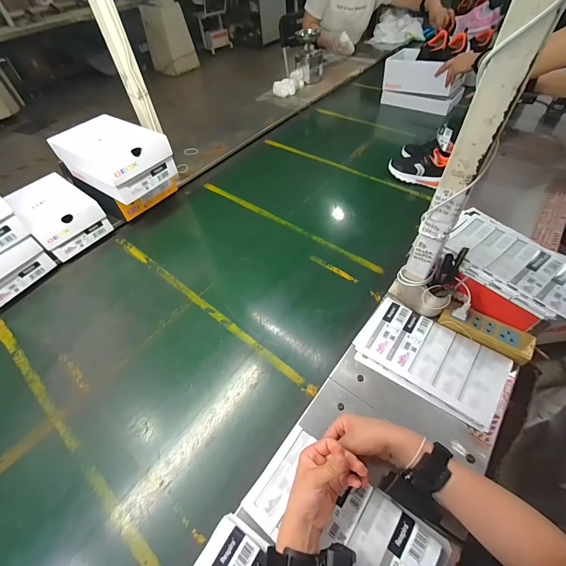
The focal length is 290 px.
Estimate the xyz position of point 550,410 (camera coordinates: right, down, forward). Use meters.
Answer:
(0.998, 0.476, 1.087)

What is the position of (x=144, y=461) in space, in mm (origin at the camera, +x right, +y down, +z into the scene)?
(-242, 311, 499)

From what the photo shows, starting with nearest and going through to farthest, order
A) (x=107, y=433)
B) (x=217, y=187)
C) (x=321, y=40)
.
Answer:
(x=107, y=433) < (x=217, y=187) < (x=321, y=40)

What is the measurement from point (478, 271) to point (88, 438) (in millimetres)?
787

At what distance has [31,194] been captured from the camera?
31.12 inches

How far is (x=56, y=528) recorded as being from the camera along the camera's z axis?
465 millimetres

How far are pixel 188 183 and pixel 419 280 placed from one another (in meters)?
0.825

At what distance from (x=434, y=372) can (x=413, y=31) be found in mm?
2223

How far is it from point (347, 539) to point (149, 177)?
850 millimetres

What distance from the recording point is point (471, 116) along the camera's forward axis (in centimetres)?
35.1

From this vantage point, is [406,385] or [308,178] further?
[308,178]

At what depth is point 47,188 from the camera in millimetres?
811

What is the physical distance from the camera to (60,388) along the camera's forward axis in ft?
1.919

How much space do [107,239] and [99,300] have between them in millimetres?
225

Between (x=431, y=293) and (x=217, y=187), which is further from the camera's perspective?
(x=217, y=187)

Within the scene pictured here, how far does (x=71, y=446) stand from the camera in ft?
1.732

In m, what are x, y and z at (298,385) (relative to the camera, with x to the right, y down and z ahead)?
(0.030, 0.200, 0.562)

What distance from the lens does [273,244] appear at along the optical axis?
2.681 feet

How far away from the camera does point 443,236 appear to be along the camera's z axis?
476 mm

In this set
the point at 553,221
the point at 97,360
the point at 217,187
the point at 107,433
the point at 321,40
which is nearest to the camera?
the point at 107,433

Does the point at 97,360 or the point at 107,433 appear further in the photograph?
the point at 97,360

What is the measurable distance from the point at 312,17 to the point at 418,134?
2.968 ft

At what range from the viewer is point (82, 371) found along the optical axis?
609 mm
